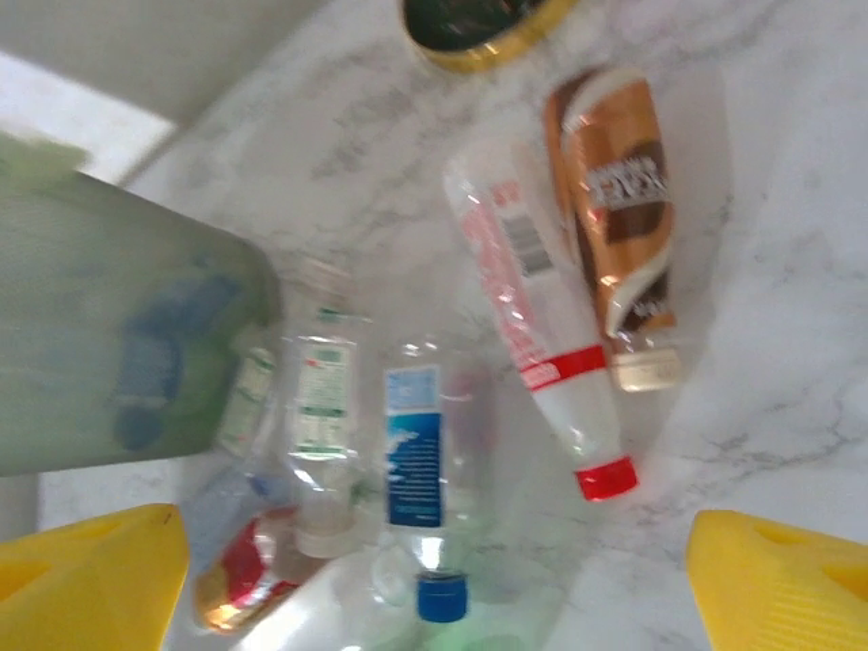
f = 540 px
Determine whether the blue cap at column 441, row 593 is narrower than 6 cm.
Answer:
Yes.
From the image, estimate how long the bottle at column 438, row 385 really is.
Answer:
16.4 cm.
